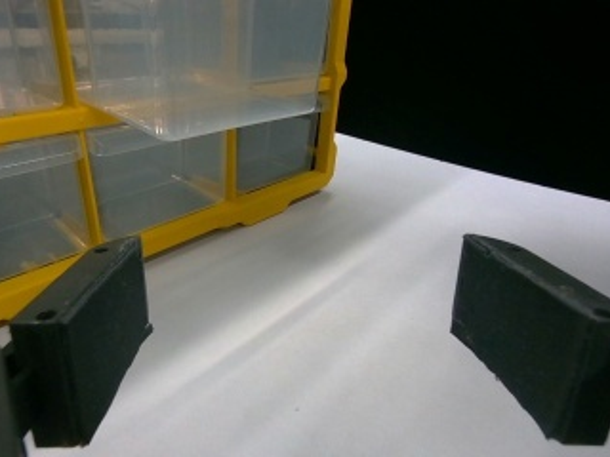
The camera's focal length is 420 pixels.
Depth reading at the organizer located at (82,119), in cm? Roughly 23.1 cm
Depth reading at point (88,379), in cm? Roughly 7.0 cm
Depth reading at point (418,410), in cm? Roughly 21.9 cm
